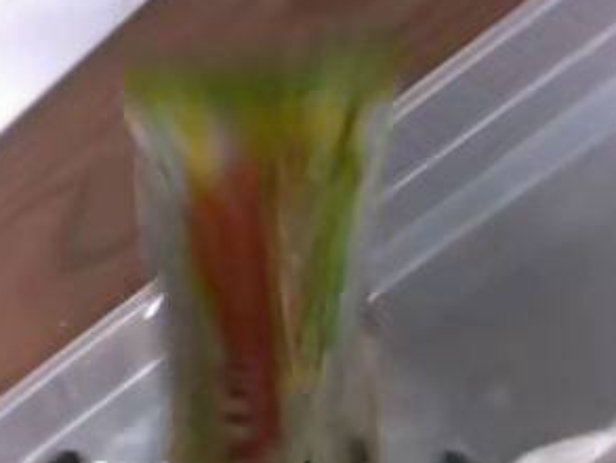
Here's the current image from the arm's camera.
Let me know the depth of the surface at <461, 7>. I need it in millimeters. 313mm
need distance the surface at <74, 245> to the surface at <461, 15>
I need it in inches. 8.2in
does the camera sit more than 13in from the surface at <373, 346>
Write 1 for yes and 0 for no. 0
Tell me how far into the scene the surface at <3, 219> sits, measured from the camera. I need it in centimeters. 34.5cm
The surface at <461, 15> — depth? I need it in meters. 0.312m
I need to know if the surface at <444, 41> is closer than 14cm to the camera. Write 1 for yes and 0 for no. 0
